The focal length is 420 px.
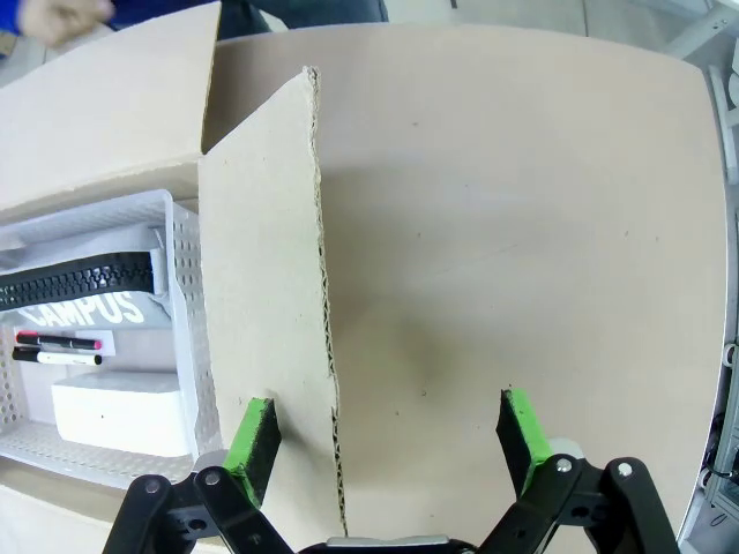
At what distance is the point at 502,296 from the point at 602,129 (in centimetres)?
16.8

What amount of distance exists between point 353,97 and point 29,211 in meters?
0.280

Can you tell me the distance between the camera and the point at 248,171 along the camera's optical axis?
149 mm

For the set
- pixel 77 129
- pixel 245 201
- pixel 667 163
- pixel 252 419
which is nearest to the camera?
pixel 252 419

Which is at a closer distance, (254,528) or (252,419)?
(254,528)

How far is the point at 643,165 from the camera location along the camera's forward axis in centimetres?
29.5

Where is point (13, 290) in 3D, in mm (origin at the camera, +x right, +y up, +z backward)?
(-278, -4, -240)

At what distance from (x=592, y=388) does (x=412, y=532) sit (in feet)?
0.653

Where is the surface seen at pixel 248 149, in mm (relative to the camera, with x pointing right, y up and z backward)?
(-46, 52, -149)

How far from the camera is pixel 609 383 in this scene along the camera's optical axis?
1.003ft

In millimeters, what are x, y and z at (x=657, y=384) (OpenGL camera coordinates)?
(255, -88, -302)

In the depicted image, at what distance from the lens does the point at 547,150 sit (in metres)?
0.301

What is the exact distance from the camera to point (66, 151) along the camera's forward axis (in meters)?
0.225

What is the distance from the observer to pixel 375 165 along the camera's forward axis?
311 millimetres

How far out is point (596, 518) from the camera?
0.085 m

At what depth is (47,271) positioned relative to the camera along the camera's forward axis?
0.239m

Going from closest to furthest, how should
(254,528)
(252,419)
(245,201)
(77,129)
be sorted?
(254,528) < (252,419) < (245,201) < (77,129)

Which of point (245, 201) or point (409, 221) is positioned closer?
point (245, 201)

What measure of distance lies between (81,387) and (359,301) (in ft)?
0.779

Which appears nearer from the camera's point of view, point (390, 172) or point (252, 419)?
point (252, 419)

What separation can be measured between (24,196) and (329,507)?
29.5 cm

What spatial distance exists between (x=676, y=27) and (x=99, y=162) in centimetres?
182.3

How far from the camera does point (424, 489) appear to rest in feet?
1.052
